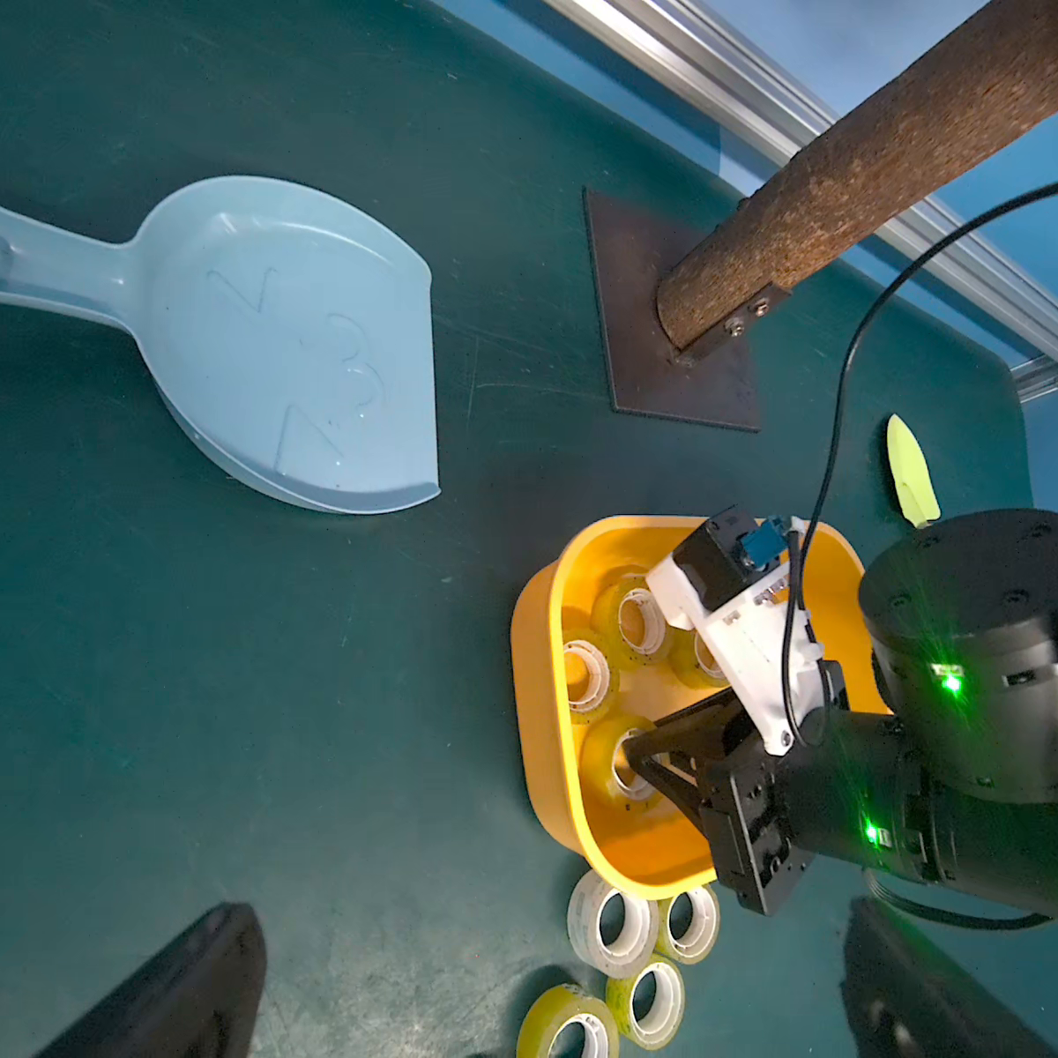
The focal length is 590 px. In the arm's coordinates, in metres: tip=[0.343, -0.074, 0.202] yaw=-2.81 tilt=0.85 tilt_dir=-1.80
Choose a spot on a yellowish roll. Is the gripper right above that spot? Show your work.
Yellowish roll: at (626, 619)
Where the gripper would land: (325, 783)
Gap right in the picture ≈ 0.156 m
Gap up in the picture ≈ 0.074 m
Picture right, in the arm's axes = (cos(yaw), sin(yaw)) = (cos(-2.81), sin(-2.81)) = (-0.946, -0.326)
Picture up, in the arm's axes = (-sin(yaw), cos(yaw)) = (0.326, -0.946)
Move = gap right · picture right + gap up · picture up = 0.156 · (-0.946, -0.326) + 0.074 · (0.326, -0.946) = (-0.123, -0.121) m
Goal = tip + move = (0.343, -0.074) + (-0.123, -0.121) = (0.220, -0.195) m
Distance to move = √((-0.123)² + (-0.121)²) = 0.173 m
Lined up (within 0.02 m)? 0.173 ≥ 0.02, so no
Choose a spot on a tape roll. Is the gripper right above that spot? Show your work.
Tape roll: at (567, 1008)
Where the gripper would land: (325, 783)
Gap right in the picture ≈ 0.113 m
Gap up in the picture ≈ -0.100 m
Picture right, in the arm's axes = (cos(yaw), sin(yaw)) = (cos(-2.81), sin(-2.81)) = (-0.946, -0.326)
Picture up, in the arm's axes = (-sin(yaw), cos(yaw)) = (0.326, -0.946)
Move = gap right · picture right + gap up · picture up = 0.113 · (-0.946, -0.326) + (-0.100) · (0.326, -0.946) = (-0.139, 0.058) m
Goal = tip + move = (0.343, -0.074) + (-0.139, 0.058) = (0.204, -0.016) m
Distance to move = √((-0.139)² + 0.058²) = 0.151 m
Lined up (within 0.02 m)? 0.151 ≥ 0.02, so no
